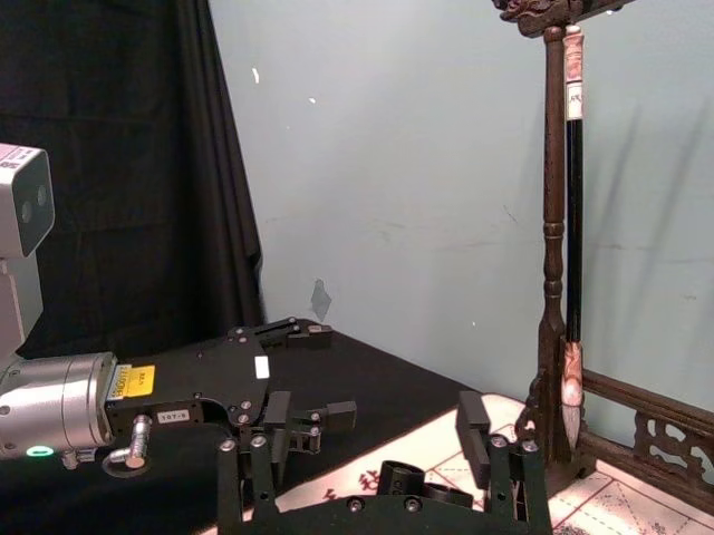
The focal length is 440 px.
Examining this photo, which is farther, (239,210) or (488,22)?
(239,210)

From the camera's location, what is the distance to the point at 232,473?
128mm

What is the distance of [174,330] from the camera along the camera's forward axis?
0.905 metres

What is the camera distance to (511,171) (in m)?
0.428

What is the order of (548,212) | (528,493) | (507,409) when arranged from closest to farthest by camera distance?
(528,493) < (548,212) < (507,409)

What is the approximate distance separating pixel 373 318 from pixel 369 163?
0.226 metres

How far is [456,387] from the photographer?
19.98 inches

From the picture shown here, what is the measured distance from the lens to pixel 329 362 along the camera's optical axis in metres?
0.610

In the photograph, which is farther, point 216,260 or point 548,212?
point 216,260

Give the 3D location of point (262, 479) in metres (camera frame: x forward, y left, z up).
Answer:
(0.125, 0.026, -0.061)

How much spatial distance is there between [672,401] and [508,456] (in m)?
0.181

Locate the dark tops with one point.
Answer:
[407,480]

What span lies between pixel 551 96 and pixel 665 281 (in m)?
0.179

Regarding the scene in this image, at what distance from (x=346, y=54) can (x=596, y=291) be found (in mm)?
434

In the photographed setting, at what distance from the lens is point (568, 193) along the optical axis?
0.855 ft

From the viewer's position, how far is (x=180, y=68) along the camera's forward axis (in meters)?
0.857

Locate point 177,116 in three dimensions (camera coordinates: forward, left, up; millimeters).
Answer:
(869, 351, 302)

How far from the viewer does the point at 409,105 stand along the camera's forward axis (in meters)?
0.516
